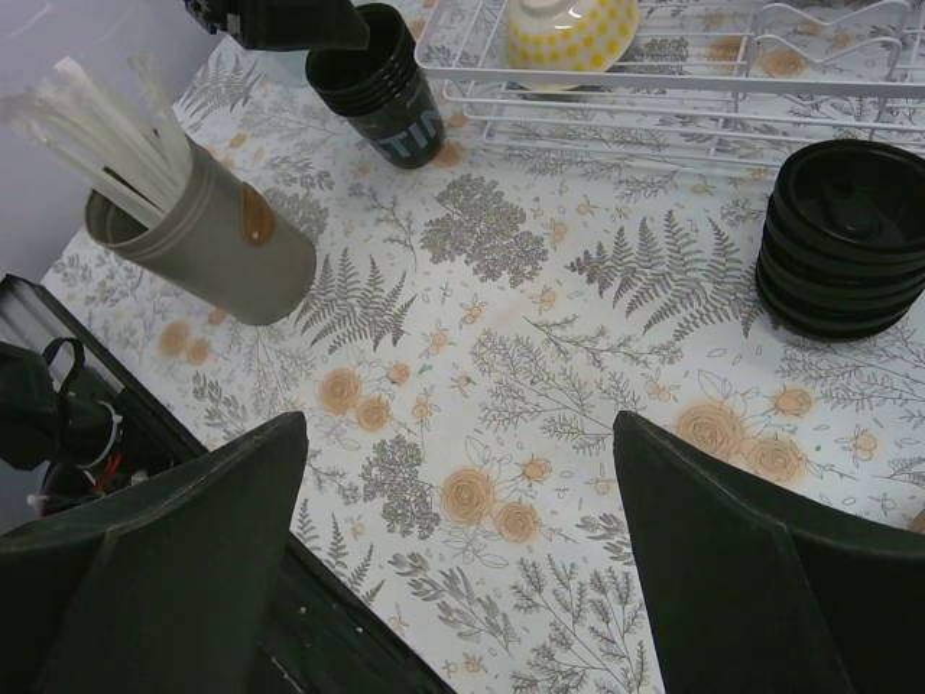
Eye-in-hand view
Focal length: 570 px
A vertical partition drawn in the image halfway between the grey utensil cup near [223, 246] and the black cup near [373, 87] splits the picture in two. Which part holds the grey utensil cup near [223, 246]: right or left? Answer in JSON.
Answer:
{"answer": "left"}
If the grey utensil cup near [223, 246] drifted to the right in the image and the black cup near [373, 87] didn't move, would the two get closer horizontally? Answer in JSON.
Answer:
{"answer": "yes"}
